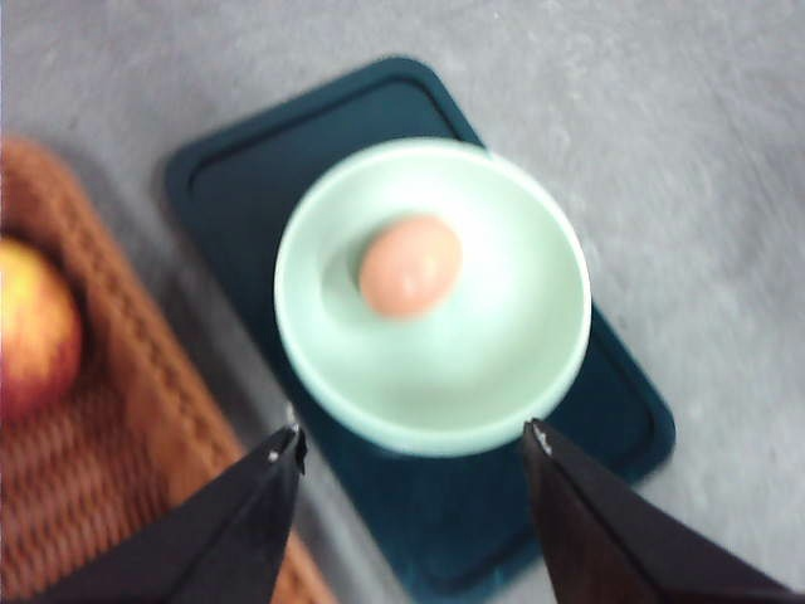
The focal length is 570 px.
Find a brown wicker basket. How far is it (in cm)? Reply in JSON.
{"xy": [98, 464], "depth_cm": 25.1}
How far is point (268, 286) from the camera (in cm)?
29.1
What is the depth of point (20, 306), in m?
0.203
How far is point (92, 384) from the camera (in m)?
0.259
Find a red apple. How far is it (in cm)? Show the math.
Location: (40, 326)
Edges: (40, 253), (40, 407)
Span in pixels = 407 - 253 = 154 px
Physical span ≈ 6.0 cm
Distance from the camera = focal length × physical span / span in pixels = 570 × 6.0 / 154 = 22.2 cm
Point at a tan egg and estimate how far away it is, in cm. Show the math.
Location: (411, 261)
Edges: (370, 306), (449, 228)
Span in pixels = √((449 - 370)² + (306 - 228)²) = 111 px
Physical span ≈ 5.6 cm
Distance from the camera = focal length × physical span / span in pixels = 570 × 5.6 / 111 = 28.8 cm
